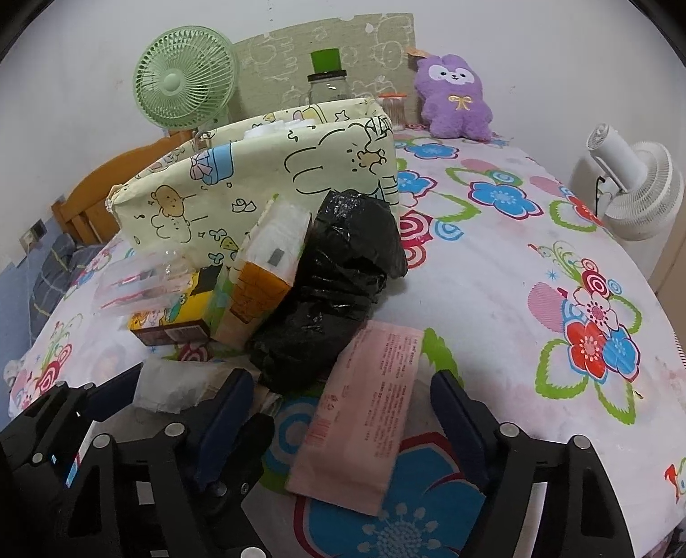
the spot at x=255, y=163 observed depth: 13.0 cm
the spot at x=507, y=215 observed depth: 21.7 cm
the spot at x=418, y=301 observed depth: 15.8 cm
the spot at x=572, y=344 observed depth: 11.4 cm
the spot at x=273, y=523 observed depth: 7.7 cm
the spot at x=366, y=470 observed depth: 8.7 cm
